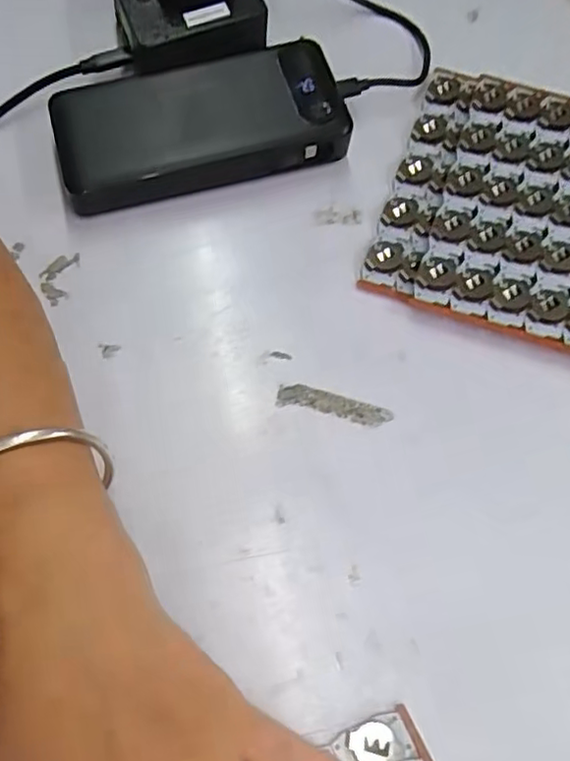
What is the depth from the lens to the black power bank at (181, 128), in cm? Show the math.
Edges: (56, 163), (344, 98)
Actual size across the line of sight ≈ 16.5 cm
Apparent size = sqrt((344 - 56)^2 + (163 - 98)^2) = 295 px
Focal length ≈ 630 px
Distance from the camera = focal length * actual size / apparent size = 630 * 16.5 / 295 = 35.2 cm
